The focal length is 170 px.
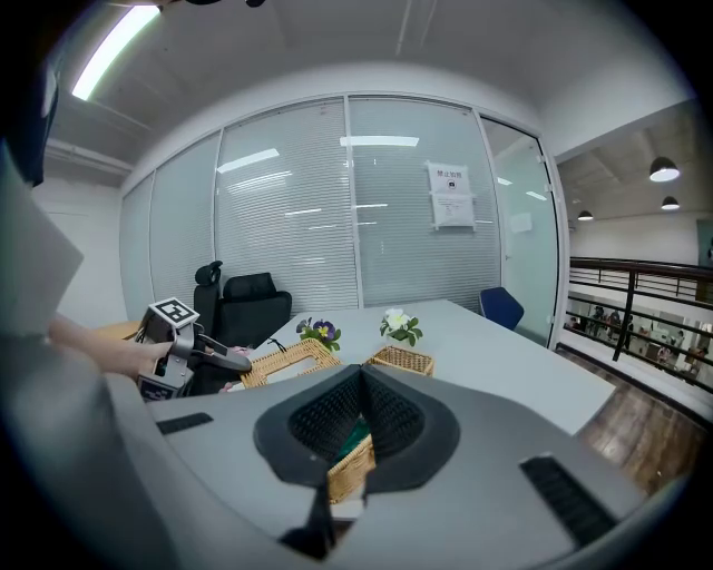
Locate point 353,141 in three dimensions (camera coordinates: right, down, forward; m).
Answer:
(-0.052, -0.989, 0.974)

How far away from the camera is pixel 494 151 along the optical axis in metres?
1.009

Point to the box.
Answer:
(351, 473)

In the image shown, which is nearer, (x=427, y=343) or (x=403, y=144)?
(x=427, y=343)

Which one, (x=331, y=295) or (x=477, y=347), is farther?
(x=331, y=295)

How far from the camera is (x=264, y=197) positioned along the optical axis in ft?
3.299

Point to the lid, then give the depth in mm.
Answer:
(284, 360), 296 mm

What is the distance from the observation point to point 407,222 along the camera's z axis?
1.045 metres

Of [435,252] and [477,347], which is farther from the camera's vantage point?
[435,252]

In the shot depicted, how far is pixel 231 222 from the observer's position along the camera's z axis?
102.0cm

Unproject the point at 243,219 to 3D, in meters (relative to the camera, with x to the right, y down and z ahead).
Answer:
(-0.843, -0.453, 1.020)

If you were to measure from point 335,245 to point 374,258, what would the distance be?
26.4 centimetres

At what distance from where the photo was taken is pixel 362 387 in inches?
3.92

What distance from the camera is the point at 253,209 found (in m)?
1.014

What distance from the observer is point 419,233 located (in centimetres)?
105.3

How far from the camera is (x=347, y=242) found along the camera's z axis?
1049mm

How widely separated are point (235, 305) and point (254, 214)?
638mm

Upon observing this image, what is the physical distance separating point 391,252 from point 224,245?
121.9 cm

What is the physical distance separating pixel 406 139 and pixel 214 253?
1654mm
